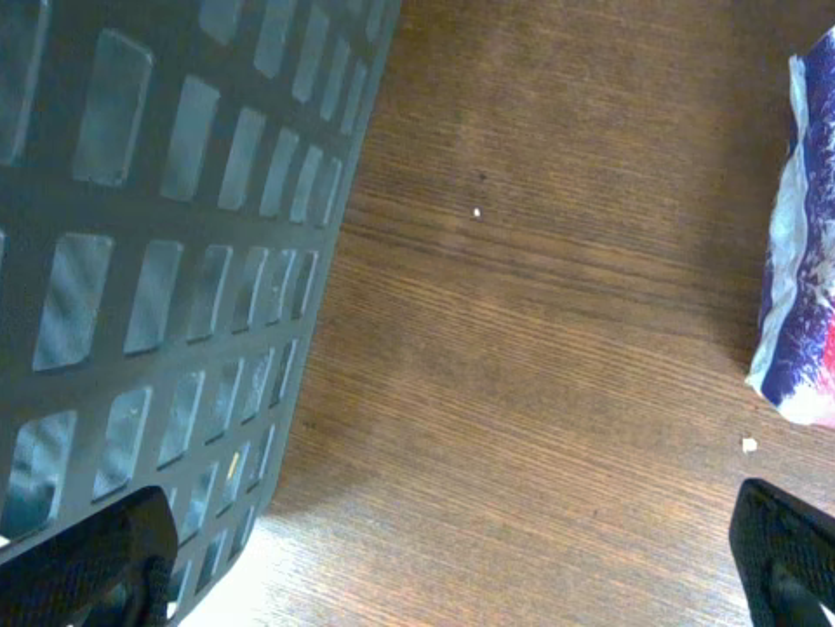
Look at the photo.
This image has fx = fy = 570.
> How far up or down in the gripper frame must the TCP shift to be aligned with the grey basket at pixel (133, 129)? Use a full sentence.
For the arm to point straight at the grey basket at pixel (133, 129), its up/down shift in the end effector's frame is 0.056 m up.
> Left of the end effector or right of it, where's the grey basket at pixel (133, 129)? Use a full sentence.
For alignment with the grey basket at pixel (133, 129), the direction of travel is left.
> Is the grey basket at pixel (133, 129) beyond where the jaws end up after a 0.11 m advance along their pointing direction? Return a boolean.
false
